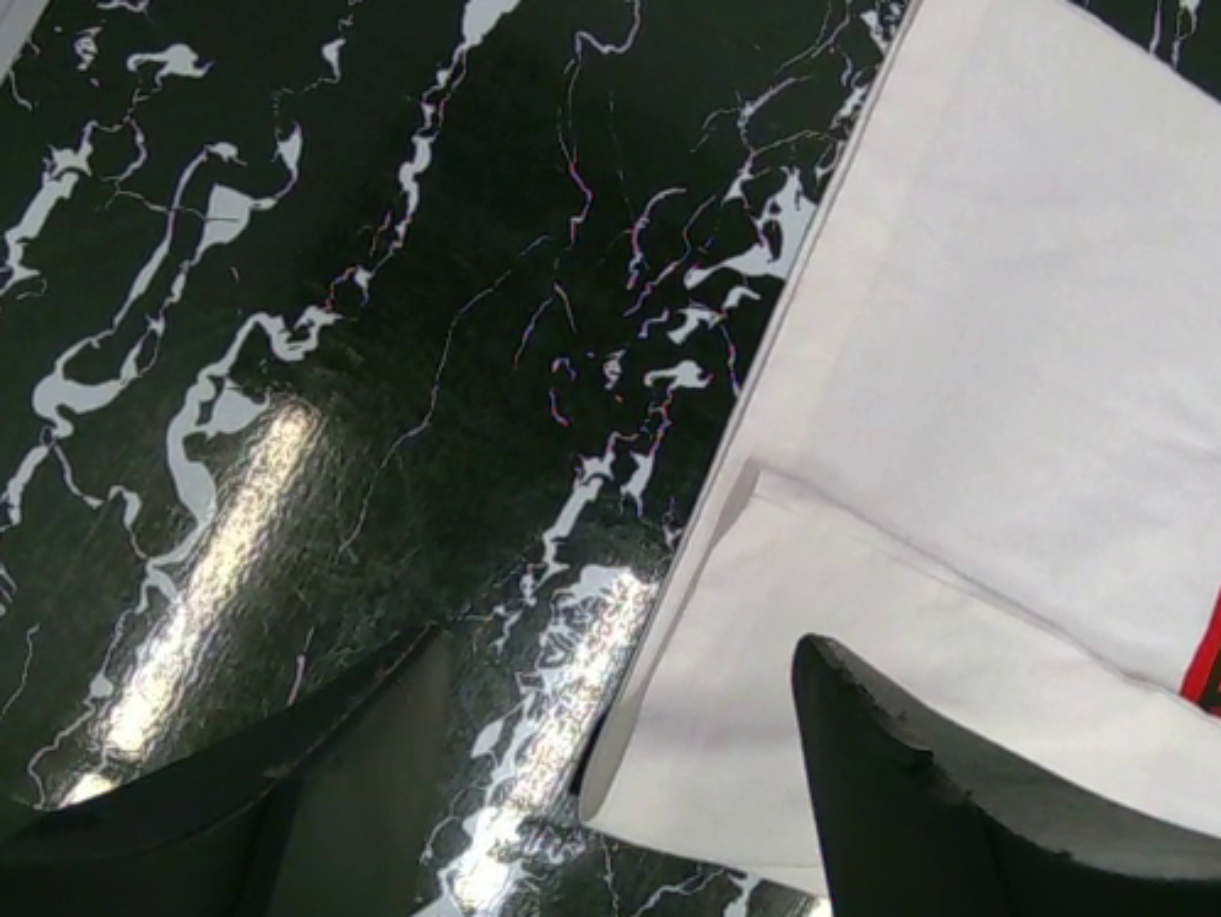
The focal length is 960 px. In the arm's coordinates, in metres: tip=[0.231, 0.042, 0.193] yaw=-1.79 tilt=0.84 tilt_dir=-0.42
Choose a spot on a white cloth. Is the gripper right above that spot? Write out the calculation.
White cloth: pixel (1084, 315)
Spot straight below the gripper: (511, 565)
Offset right in the image ≈ 0.219 m
Offset up in the image ≈ 0.096 m
Image right, in the arm's axes = (cos(yaw), sin(yaw)) = (cos(-1.79), sin(-1.79)) = (-0.217, -0.976)
Image up, in the arm's axes = (-sin(yaw), cos(yaw)) = (0.976, -0.217)
Move = offset right * image right + offset up * image up = 0.219 * (-0.217, -0.976) + 0.096 * (0.976, -0.217) = (0.046, -0.235) m
Target = tip + move = (0.231, 0.042) + (0.046, -0.235) = (0.277, -0.193) m
Distance to move = sqrt(0.046^2 + (-0.235)^2) = 0.239 m
Lined up (within 0.02 m)? 0.239 >= 0.02, so no
